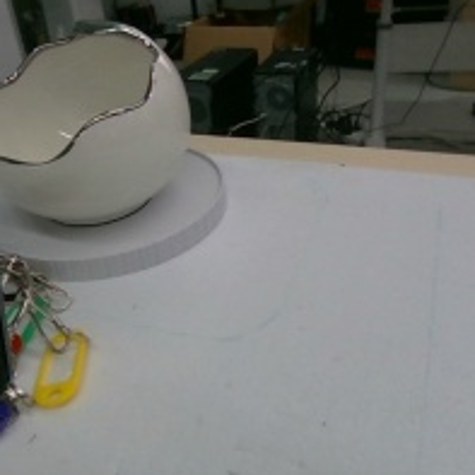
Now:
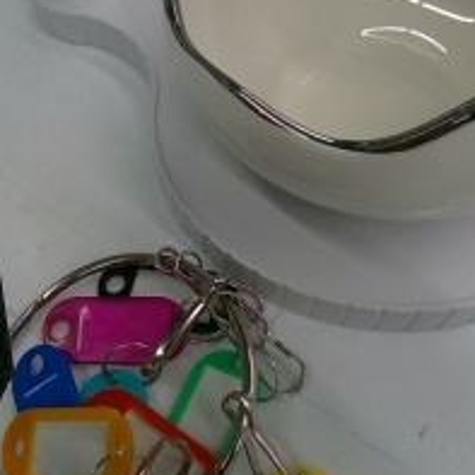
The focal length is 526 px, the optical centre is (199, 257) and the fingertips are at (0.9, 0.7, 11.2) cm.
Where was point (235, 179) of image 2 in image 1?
[32, 232]
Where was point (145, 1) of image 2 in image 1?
out of view
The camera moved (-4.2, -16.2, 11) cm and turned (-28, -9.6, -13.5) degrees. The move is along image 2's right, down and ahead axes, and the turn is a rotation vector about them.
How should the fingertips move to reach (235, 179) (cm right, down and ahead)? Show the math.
Match in image 1: (32, 232)
Lens distortion: small
Corrected for the turn = (32, 232) rotated by (28, 9.6, 13.5) degrees = (150, -83)
Shift in y = -83 - 179 = -262 px
Pixels from centre = -83 - 257 = -340 px
Depth = (focal length × move down - pixels from centre × move ahead) / shift = (526 × (-16.2) - (-340) × 11) / (-262) = (-8521.2 - (-3740)) / (-262) = -4781.2 / (-262) = 18.2 cm
Right of the camera = (x - centre x) × depth / focal length = (235 - 199) × 18.2 / 526 = 1.2 cm
Down from the camera = (y - centre y) × depth / focal length = (179 - 257) × 18.2 / 526 = -2.7 cm
Offset = (right, down, depth) - fingertips = (1.2, -2.7, 18.2) - (0.9, 0.7, 11.2) = (0.3, -3.4, 7.0) cm
Between the fingers? no
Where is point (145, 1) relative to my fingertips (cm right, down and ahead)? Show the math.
Match in image 1: out of view, so can't triangulate
Depth by eye ≈ 23.0 cm
Right of the camera = (x - centre x) × depth / focal length = (145 - 199) × 23.0 / 526 = -2.4 cm
Down from the camera = (y - centre y) × depth / focal length = (1 - 257) × 23.0 / 526 = -11.2 cm
Offset = (right, down, depth) - fingertips = (-2.4, -11.2, 23.0) - (0.9, 0.7, 11.2) = (-3.3, -11.9, 11.8) cm
Between the fingers? no
